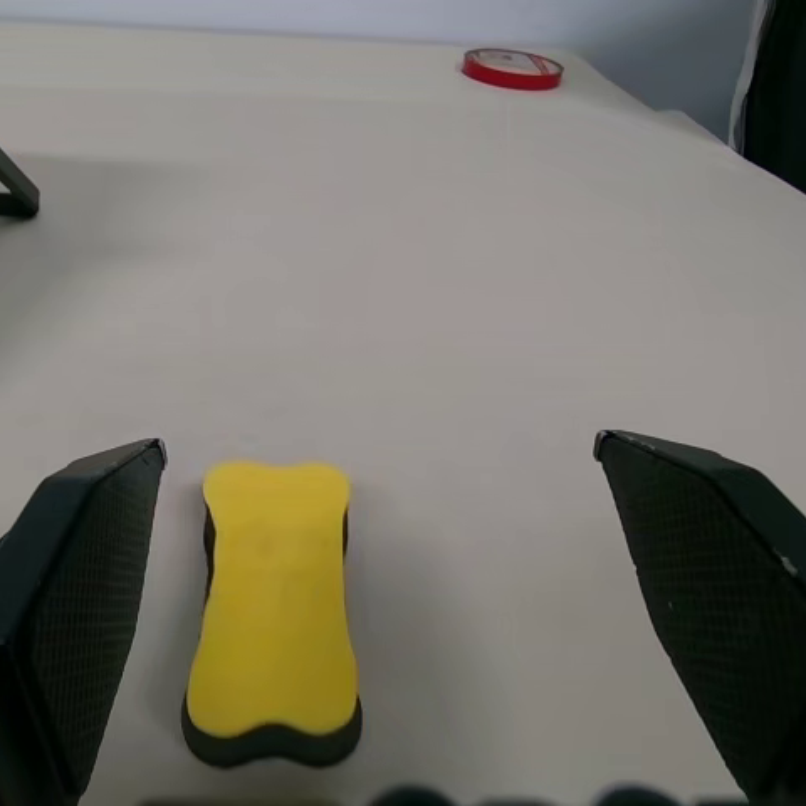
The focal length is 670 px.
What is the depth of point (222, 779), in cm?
13.4
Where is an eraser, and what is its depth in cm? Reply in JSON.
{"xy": [277, 610], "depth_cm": 14.4}
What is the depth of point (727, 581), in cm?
7.1
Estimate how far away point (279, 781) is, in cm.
13.4
